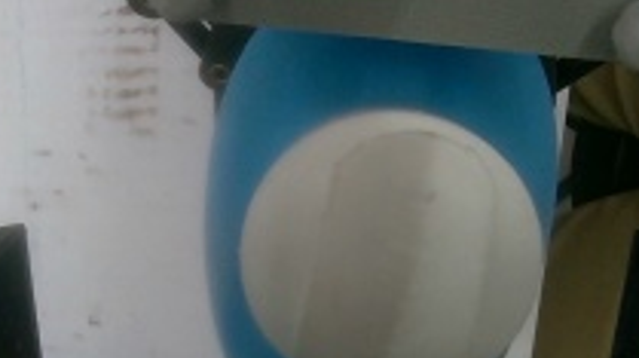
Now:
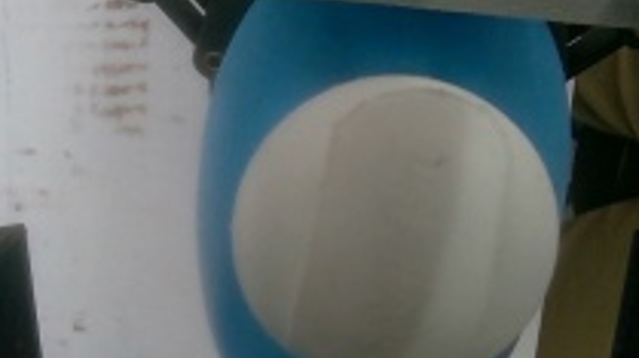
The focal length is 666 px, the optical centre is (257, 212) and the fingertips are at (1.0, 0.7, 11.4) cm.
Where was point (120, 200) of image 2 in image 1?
[133, 199]
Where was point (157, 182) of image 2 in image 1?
[168, 181]
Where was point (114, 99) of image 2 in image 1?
[126, 102]
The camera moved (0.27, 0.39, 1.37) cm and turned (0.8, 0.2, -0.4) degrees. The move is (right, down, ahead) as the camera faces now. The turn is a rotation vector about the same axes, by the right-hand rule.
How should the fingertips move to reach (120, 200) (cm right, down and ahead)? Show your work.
Match in image 1: (133, 199)
Lens distortion: small, but the parallax is too slight for a reliable depth
Estimated depth ≈ 36.8 cm
Right of the camera = (x - centre x) * depth / focal length = (120 - 257) * 36.8 / 666 = -7.6 cm
Down from the camera = (y - centre y) * depth / focal length = (200 - 212) * 36.8 / 666 = -0.7 cm
From the fingertips = (right, down, depth) - fingertips = (-7.6, -0.7, 36.8) - (1.0, 0.7, 11.4) = (-8.6, -1.4, 25.4) cm
Between the fingers? no
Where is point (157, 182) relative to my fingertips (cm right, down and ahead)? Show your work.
Match in image 1: (168, 181)
Lens distortion: small
Without the rotation = (168, 181) rotated by (-0.8, -0.2, 0.4) degrees = (166, 190)
Disparity in x = 166 - 157 = 9 px, too small to triangulate
Estimated depth ≈ 36.5 cm
Right of the camera = (x - centre x) * depth / focal length = (157 - 257) * 36.5 / 666 = -5.5 cm
Down from the camera = (y - centre y) * depth / focal length = (182 - 212) * 36.5 / 666 = -1.6 cm
From the fingertips = (right, down, depth) - fingertips = (-5.5, -1.6, 36.5) - (1.0, 0.7, 11.4) = (-6.5, -2.3, 25.1) cm
Between the fingers? no
